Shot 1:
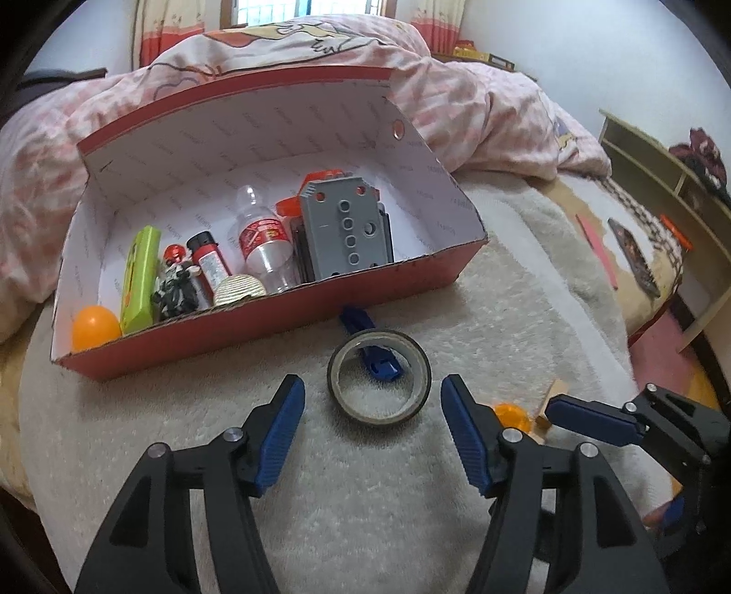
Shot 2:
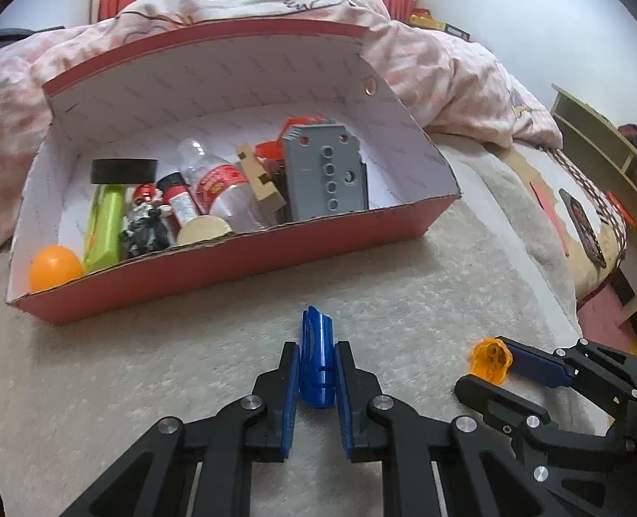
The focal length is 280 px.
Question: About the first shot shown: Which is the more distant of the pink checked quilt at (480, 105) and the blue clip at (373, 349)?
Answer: pink checked quilt

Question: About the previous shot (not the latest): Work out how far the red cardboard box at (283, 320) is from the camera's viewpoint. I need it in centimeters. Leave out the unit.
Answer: 14.4

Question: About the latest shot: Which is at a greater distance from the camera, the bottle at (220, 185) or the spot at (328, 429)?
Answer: bottle at (220, 185)

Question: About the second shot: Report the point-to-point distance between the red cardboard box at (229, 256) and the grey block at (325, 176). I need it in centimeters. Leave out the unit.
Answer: 6.8

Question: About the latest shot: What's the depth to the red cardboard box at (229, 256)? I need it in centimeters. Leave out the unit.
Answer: 12.4

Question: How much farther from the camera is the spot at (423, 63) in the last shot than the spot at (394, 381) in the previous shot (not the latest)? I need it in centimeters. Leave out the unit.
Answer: 9.9

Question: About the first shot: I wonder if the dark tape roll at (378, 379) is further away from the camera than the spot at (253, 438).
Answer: Yes.

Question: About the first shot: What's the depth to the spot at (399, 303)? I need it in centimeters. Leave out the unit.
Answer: 18.0

